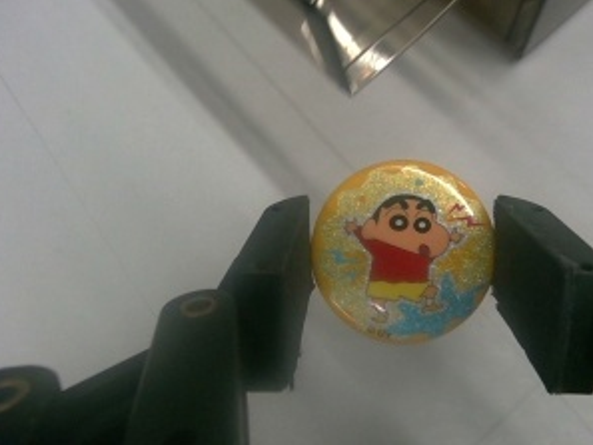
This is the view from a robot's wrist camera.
[INFO] the round cartoon badge at pixel column 402, row 230 range from camera: 3 inches
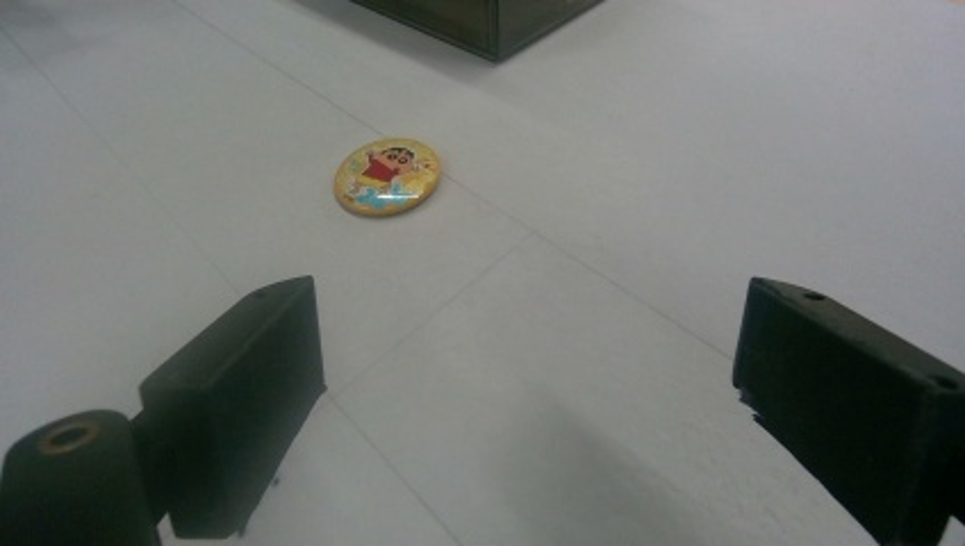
[INFO] the round cartoon badge at pixel column 388, row 176 range from camera: 8 inches
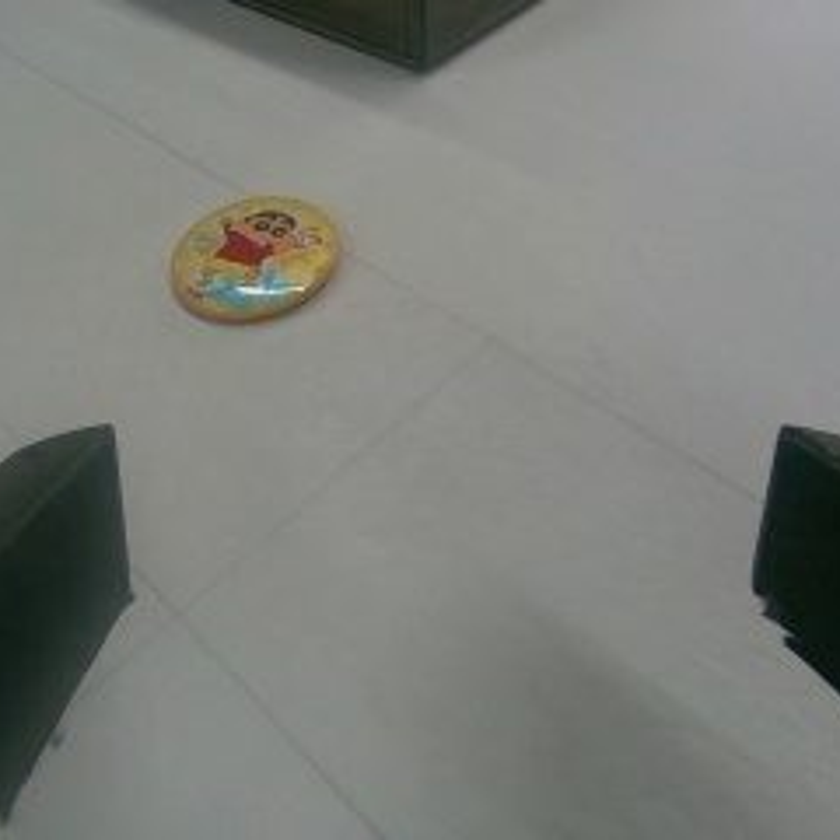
[INFO] the round cartoon badge at pixel column 253, row 253 range from camera: 8 inches
